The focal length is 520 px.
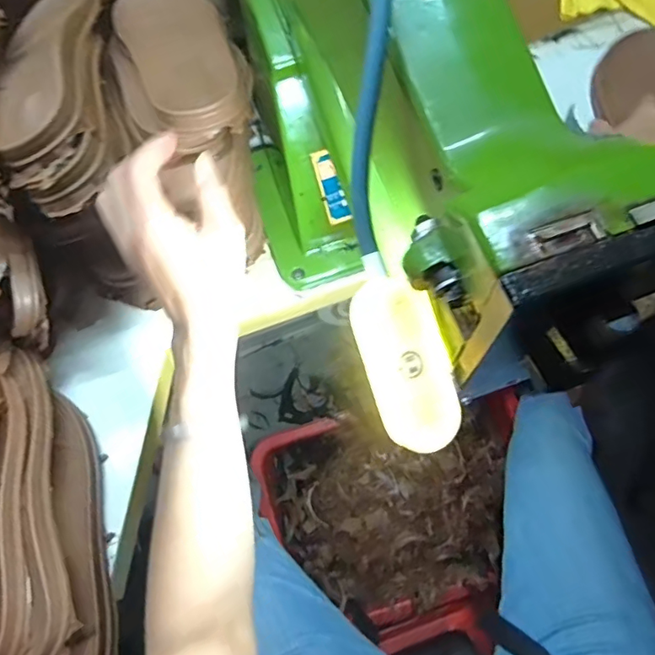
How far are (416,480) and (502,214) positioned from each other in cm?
87.6

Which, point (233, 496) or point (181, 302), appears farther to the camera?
point (233, 496)

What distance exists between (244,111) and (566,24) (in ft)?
1.668

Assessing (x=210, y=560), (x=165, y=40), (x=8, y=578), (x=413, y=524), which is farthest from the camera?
(x=413, y=524)

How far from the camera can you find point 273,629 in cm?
57.5

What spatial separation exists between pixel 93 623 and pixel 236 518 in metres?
0.170

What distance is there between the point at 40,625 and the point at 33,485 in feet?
0.349

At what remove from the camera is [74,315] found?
551mm

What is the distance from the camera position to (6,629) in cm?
40.1

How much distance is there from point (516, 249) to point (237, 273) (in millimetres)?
227

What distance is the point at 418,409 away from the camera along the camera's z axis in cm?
23.0

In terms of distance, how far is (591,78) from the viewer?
0.628 metres

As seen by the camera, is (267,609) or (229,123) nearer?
(229,123)

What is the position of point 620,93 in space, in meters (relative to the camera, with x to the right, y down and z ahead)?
(0.344, -0.275, 0.602)

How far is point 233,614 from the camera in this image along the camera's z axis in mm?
374

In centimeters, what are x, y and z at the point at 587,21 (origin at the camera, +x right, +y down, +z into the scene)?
(34.1, -40.2, 66.8)

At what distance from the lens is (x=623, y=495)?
4.089ft

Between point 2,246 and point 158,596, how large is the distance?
30.7cm

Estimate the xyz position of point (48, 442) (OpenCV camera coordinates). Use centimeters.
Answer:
(-25.3, 10.3, 47.8)

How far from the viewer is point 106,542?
1.547ft

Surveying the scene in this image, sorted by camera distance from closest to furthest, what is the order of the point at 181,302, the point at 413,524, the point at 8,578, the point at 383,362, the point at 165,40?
the point at 383,362, the point at 181,302, the point at 8,578, the point at 165,40, the point at 413,524

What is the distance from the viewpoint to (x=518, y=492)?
67.2 centimetres

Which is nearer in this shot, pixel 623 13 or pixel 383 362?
pixel 383 362
